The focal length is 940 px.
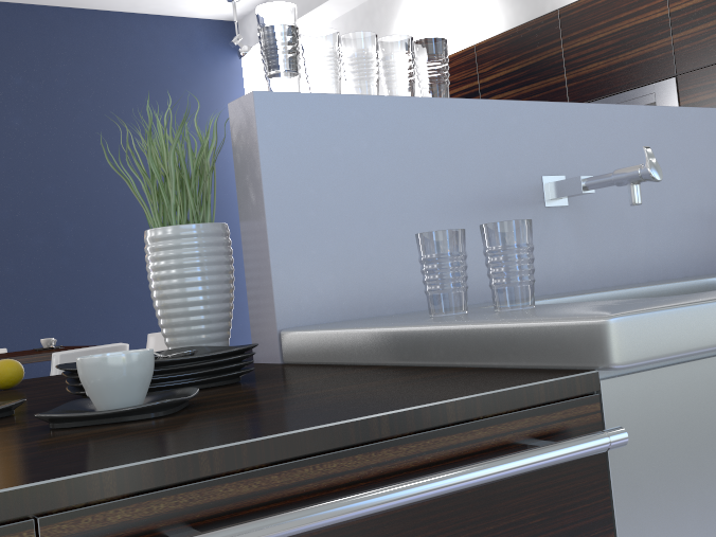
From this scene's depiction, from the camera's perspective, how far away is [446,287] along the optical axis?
4.23ft

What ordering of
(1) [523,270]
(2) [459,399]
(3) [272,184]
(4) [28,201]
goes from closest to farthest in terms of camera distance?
(2) [459,399], (1) [523,270], (3) [272,184], (4) [28,201]

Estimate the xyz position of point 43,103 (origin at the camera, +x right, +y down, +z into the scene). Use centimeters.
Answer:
(-250, -132, 770)

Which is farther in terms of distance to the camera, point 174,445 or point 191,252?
point 191,252

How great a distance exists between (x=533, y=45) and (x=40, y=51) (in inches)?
163

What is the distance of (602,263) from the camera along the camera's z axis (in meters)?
1.94

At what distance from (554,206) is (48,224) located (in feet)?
21.1

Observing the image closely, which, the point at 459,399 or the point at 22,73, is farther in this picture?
the point at 22,73

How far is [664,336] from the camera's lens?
954mm

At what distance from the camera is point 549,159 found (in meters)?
1.88

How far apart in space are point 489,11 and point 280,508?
5785 millimetres

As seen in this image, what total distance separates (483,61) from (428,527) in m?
5.61

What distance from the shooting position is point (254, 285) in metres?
1.59

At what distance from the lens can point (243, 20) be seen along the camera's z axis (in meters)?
8.55

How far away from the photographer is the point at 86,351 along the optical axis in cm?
494

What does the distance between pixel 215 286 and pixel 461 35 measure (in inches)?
202

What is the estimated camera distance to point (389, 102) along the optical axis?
1.68 metres

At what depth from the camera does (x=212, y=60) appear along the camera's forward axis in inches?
334

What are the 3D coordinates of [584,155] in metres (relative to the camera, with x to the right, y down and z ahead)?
(0.47, -0.24, 1.93)

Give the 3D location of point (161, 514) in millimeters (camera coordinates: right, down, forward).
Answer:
(-141, 178, 693)

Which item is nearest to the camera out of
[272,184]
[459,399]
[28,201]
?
[459,399]

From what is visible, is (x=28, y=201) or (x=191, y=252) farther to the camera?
(x=28, y=201)

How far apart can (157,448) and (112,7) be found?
308 inches
